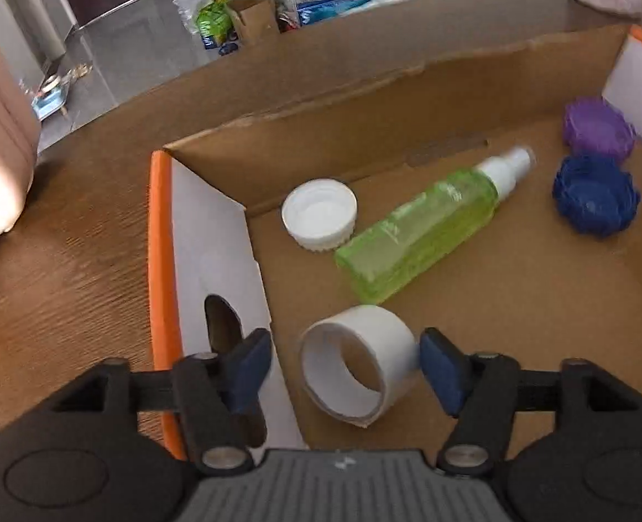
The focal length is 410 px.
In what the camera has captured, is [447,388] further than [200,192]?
No

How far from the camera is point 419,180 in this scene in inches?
9.31

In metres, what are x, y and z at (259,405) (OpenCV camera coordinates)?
(-0.024, 0.056, 0.153)

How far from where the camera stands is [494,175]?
19.7cm

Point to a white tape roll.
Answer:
[365, 363]

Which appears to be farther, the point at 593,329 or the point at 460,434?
the point at 593,329

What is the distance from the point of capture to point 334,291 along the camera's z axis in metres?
0.21

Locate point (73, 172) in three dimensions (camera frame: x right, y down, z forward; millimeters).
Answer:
(-229, -77, 325)

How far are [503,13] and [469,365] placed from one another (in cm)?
41.9

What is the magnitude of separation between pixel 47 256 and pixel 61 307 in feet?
0.20

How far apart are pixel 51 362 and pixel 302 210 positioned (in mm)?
188

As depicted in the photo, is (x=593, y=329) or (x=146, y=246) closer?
(x=593, y=329)

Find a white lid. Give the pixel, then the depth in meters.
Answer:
(319,213), 0.218 meters

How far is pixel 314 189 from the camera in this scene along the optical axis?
0.743ft

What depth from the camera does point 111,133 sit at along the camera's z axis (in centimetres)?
34.8

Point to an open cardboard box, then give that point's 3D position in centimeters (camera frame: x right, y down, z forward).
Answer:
(349,109), at (1.5, -7.9, 20.6)

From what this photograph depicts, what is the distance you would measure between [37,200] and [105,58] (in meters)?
2.93

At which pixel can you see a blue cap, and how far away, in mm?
(596, 194), 187 mm

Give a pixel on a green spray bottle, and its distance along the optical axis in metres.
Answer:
(421, 226), 0.185 metres

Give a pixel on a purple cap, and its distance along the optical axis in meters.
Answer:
(598,125), 0.209 meters

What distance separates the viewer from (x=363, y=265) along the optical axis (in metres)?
0.18

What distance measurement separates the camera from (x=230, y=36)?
199.9cm

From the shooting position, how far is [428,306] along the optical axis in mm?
191
